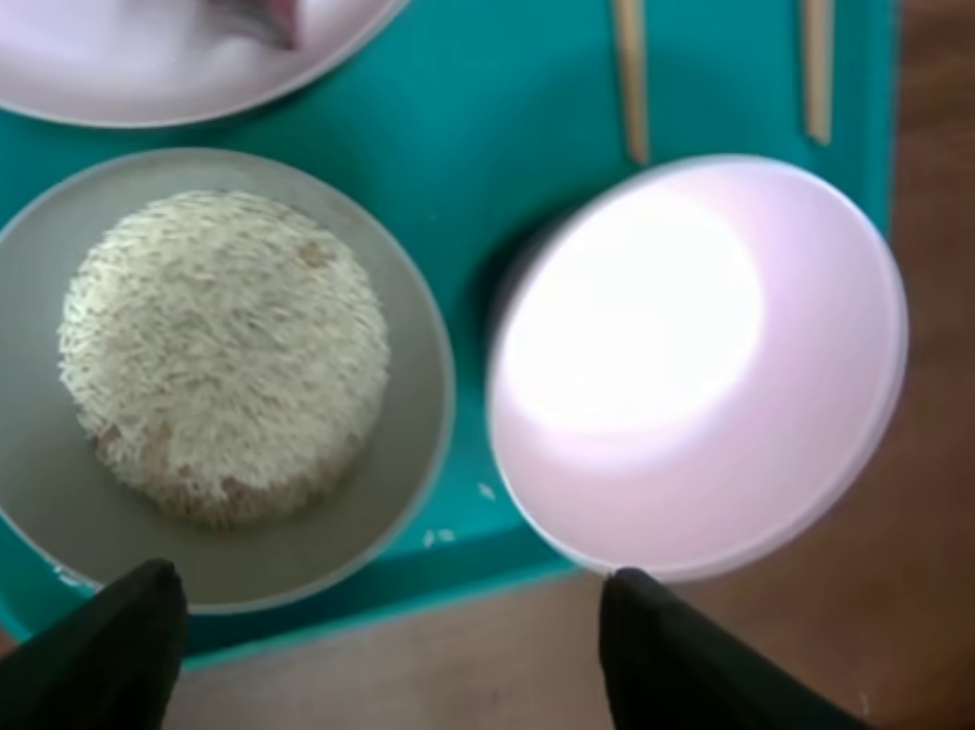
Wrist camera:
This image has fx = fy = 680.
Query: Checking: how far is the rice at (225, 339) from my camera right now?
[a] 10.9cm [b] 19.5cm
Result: [b]
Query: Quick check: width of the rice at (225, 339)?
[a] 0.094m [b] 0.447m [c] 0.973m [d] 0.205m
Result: [a]
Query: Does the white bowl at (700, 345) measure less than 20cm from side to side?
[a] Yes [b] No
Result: [a]
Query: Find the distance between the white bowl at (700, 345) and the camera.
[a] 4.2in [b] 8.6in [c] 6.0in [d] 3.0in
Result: [b]
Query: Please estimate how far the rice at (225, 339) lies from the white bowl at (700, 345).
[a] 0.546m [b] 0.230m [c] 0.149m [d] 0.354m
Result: [c]
